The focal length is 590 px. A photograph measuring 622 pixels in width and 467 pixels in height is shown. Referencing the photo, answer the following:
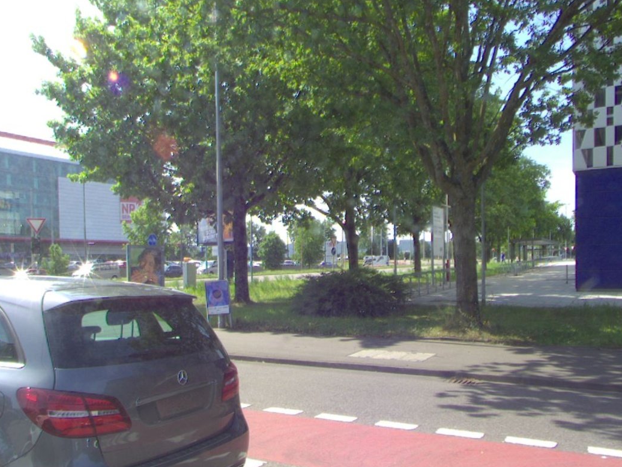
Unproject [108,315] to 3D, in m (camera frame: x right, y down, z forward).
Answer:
(-1.11, 0.43, 3.15)

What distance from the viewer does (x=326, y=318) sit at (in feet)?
55.7

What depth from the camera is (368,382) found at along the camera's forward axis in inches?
359

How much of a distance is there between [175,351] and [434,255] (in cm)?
2896

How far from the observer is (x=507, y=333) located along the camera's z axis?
42.4 feet

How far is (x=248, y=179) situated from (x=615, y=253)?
49.7ft

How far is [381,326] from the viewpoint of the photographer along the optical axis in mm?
15186

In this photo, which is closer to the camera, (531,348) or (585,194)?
(531,348)

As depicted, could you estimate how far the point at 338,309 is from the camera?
17319mm

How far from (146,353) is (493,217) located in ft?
173

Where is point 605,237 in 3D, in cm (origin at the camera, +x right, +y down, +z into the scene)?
(1184, 18, 2490)

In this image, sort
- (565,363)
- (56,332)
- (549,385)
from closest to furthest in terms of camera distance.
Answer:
(56,332) < (549,385) < (565,363)

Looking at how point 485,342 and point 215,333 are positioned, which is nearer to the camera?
point 215,333

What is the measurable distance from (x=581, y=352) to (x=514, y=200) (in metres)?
46.2

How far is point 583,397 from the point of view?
27.0ft

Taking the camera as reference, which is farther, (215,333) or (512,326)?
(512,326)

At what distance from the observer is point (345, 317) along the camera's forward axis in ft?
56.5

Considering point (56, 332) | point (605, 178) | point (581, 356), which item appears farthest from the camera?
point (605, 178)

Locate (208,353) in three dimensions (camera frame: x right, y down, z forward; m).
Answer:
(-0.65, 0.73, 3.63)

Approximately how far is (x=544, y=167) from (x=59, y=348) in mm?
65658

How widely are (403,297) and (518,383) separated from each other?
1075 cm

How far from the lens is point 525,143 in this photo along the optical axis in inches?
587

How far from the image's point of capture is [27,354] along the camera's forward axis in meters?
2.88
